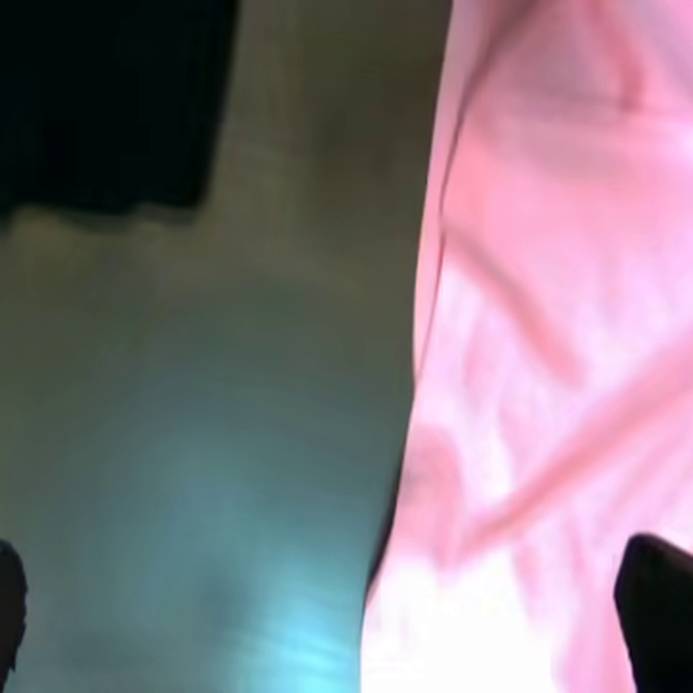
Say whether the pink cloth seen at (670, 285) is less than 100 mm from the pincer tips.
(A) No
(B) Yes
Answer: A
